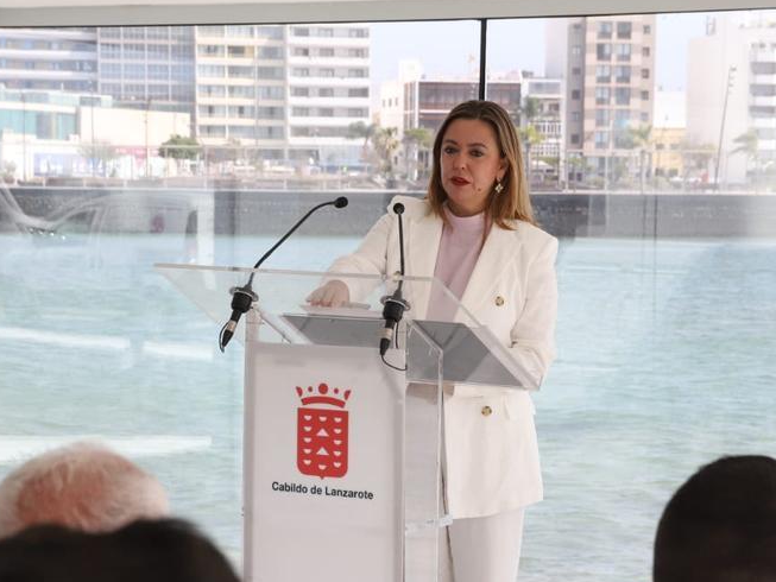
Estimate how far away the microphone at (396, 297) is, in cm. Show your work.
Edges: (397, 201), (387, 354)
Real size across the view ≈ 31.1 cm
Size in the image = √((397 - 387)² + (354 - 201)²) = 153 px
Focal length ≈ 1500 px
Distance = focal length · real size / size in the image = 1500 · 31.1 / 153 = 304.9 cm
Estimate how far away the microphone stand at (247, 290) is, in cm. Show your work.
Edges: (344, 196), (217, 346)
Real size across the view ≈ 41.8 cm
Size in the image = √((344 - 217)² + (346 - 196)²) = 197 px
Distance = focal length · real size / size in the image = 1500 · 41.8 / 197 = 318.3 cm
